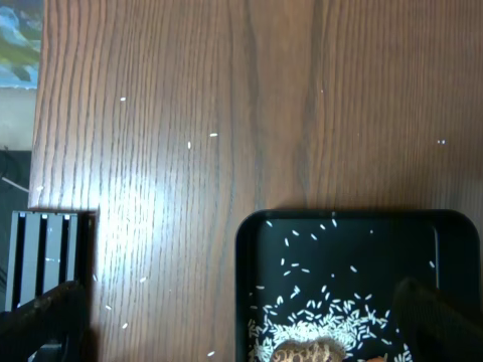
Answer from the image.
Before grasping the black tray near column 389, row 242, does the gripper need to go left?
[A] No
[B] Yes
A
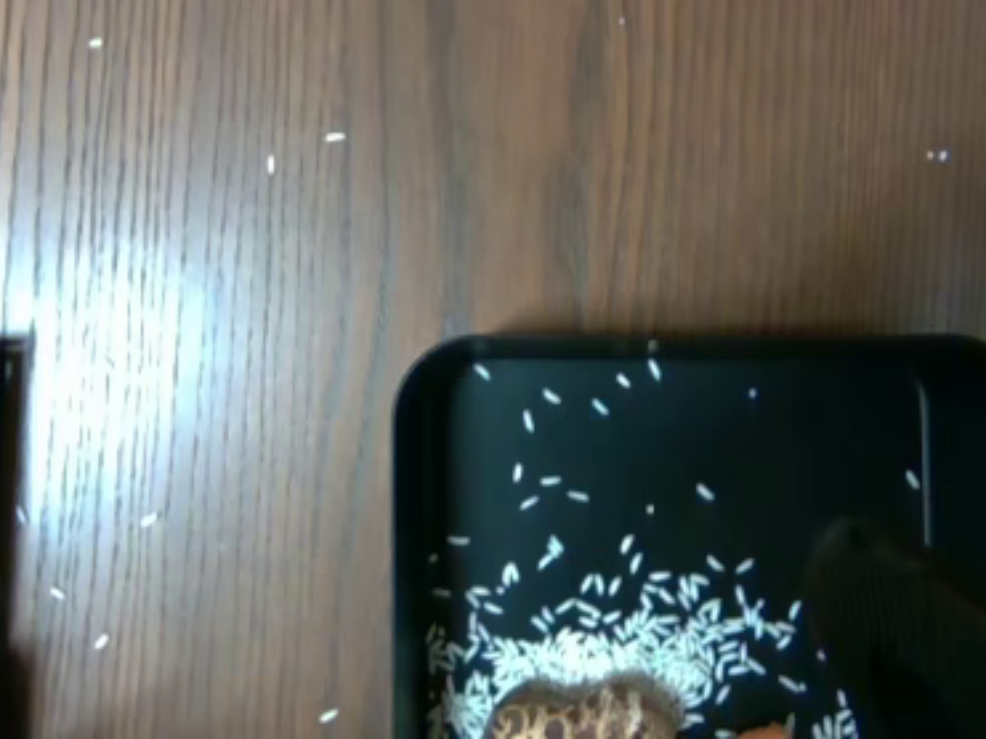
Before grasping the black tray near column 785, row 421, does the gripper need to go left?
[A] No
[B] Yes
A
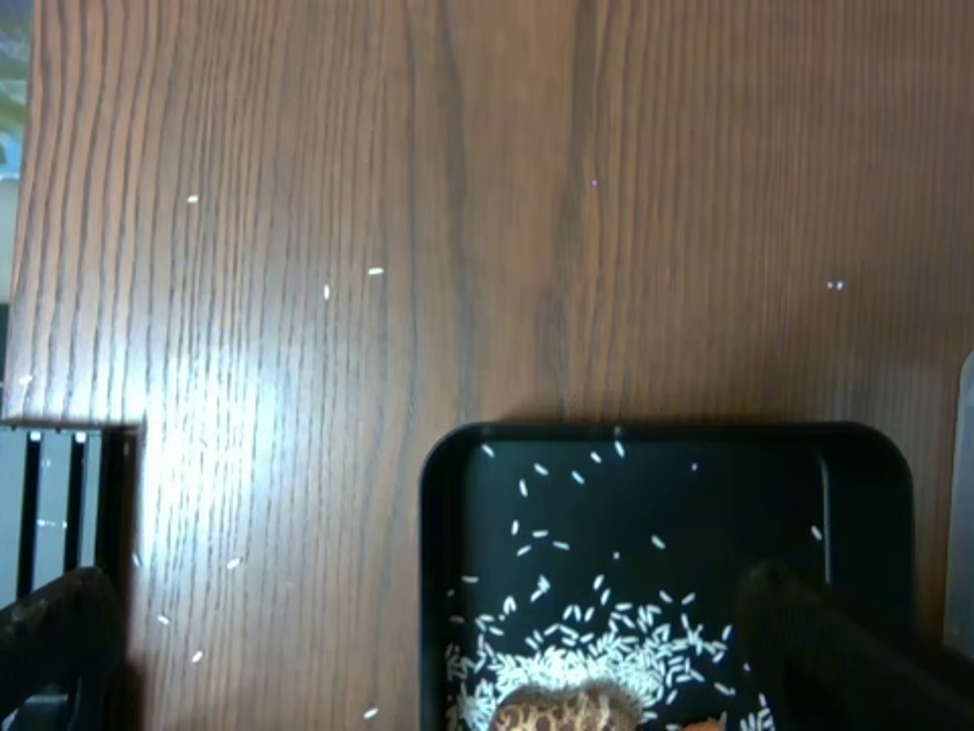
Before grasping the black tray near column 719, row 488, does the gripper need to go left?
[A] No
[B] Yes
A
